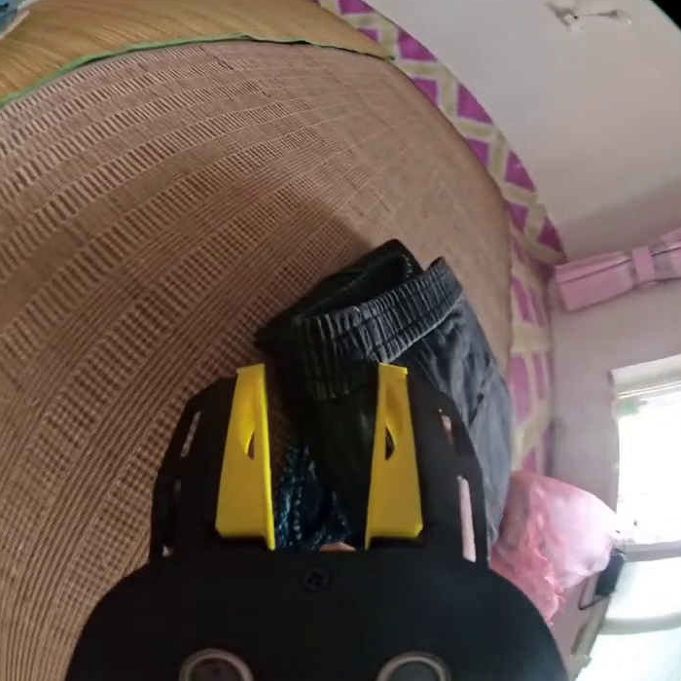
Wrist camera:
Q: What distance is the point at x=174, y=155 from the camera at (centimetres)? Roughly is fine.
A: Somewhere near 28 cm.
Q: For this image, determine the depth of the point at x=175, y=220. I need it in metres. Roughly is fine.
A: Maybe 0.26 m.
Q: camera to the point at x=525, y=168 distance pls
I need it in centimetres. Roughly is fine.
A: Close to 138 cm.
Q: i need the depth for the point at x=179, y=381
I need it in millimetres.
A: Approximately 230 mm.
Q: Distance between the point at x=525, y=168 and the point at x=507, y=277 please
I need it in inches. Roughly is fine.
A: I get 42 in.
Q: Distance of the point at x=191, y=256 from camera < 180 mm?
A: no
